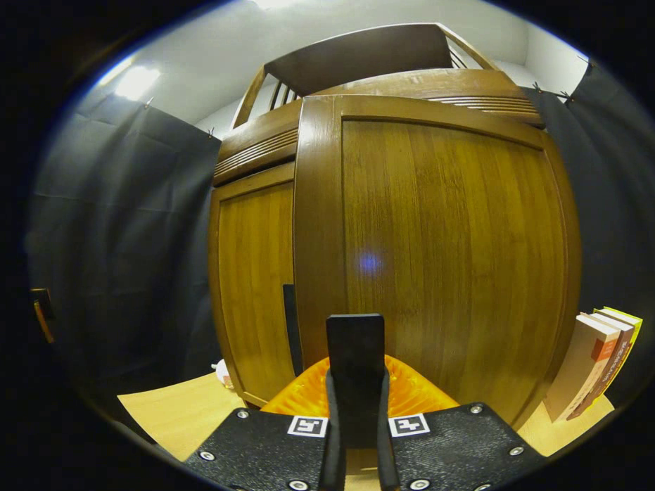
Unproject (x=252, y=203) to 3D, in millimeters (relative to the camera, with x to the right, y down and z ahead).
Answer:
(-122, -76, 346)

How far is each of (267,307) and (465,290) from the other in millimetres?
269

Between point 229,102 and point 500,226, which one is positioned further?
point 229,102

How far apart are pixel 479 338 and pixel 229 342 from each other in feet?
1.34

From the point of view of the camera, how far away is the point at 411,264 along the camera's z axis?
171 mm

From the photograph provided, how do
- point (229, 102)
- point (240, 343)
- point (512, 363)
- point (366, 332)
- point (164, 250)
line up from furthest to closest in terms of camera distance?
point (229, 102), point (164, 250), point (240, 343), point (512, 363), point (366, 332)

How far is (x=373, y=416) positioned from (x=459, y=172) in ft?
0.69

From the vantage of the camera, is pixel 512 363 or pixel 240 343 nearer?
pixel 512 363

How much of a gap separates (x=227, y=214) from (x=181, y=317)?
0.88 meters

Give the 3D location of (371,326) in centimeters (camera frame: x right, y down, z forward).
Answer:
(2.3, 4.9, 11.2)

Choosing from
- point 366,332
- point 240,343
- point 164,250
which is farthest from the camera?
point 164,250

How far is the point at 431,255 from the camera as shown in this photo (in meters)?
0.17

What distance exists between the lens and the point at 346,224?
0.17 meters

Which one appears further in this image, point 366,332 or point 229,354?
point 229,354

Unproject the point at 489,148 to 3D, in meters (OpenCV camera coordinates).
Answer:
(0.155, -0.113, 0.162)

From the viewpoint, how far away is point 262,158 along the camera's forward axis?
1.114 ft

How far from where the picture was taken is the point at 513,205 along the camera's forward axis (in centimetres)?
16.0

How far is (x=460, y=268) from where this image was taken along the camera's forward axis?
0.551ft

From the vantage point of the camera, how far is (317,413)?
0.07 metres

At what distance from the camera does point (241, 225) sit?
13.89 inches

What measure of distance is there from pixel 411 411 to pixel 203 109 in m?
3.16

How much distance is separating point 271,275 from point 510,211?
1.020 ft

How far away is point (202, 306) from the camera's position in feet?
3.32
